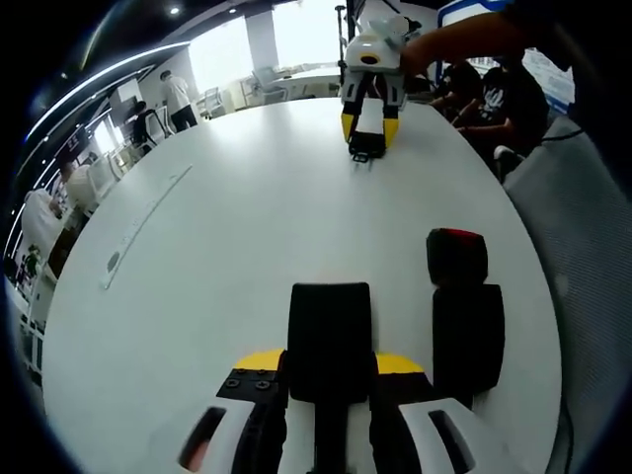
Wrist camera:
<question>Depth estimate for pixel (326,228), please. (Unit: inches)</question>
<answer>Its depth is about 7.8 in.</answer>
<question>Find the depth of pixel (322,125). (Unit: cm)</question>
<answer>I'd say 37.2 cm.</answer>
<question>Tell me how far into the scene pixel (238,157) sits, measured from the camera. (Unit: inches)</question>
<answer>About 12.8 in from the camera.</answer>
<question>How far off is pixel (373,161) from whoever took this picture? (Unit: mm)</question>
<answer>Close to 267 mm.</answer>
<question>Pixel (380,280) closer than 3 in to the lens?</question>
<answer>No</answer>
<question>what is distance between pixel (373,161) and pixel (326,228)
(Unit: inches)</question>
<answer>Roughly 5.5 in.</answer>
